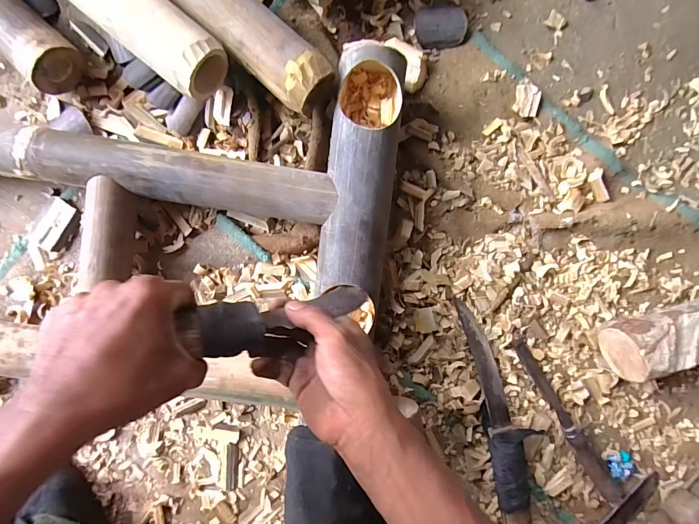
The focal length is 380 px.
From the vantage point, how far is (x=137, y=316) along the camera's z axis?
0.809ft

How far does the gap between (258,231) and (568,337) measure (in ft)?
1.410

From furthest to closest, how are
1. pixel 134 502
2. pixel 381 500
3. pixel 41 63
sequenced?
pixel 134 502 > pixel 41 63 > pixel 381 500

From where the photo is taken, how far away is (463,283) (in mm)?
490

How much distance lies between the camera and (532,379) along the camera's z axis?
50.4cm

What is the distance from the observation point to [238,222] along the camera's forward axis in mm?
475

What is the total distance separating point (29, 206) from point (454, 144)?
536 mm

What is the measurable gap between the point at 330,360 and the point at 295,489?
0.193m

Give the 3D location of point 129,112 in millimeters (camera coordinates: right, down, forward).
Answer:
(-265, -181, 456)

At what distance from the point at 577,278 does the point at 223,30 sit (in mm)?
518

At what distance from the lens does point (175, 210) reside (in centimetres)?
46.7

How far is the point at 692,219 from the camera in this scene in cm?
48.2

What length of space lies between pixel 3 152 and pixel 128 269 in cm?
16.8

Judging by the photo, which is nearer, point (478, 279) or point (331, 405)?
point (331, 405)

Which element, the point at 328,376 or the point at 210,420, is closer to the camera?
the point at 328,376

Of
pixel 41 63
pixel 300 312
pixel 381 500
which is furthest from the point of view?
pixel 41 63

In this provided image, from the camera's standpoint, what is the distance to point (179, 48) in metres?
0.381

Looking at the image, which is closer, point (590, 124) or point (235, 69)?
point (235, 69)

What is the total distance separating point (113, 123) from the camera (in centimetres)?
45.9

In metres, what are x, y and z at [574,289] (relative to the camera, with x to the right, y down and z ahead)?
(0.297, 0.036, 0.500)

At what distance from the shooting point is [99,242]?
1.347ft

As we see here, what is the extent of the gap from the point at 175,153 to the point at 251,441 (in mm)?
365

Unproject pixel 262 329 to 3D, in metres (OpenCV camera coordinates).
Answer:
(-0.073, 0.056, 0.318)
